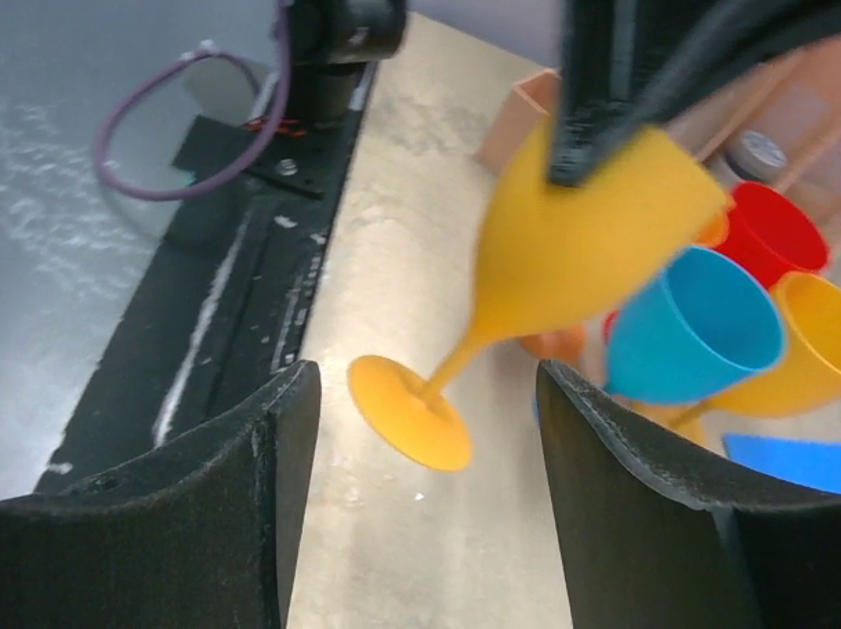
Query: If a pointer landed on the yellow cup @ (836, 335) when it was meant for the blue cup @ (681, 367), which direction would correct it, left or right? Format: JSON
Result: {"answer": "left"}
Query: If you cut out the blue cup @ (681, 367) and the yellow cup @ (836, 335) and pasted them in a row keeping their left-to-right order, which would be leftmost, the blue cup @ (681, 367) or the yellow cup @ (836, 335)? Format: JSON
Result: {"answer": "the blue cup"}
